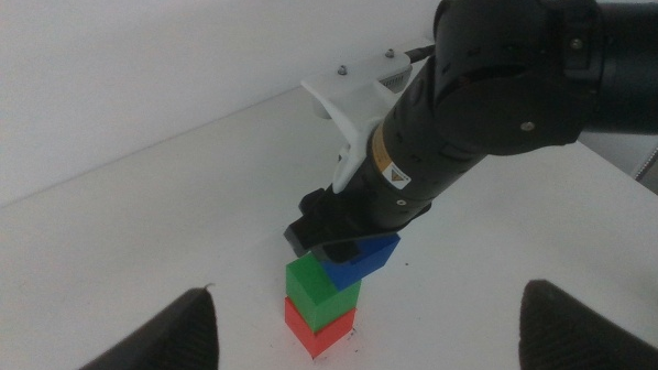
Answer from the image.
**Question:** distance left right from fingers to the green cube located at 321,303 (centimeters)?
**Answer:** left 2.9

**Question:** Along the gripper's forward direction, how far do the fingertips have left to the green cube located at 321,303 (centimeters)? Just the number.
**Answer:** 26.2

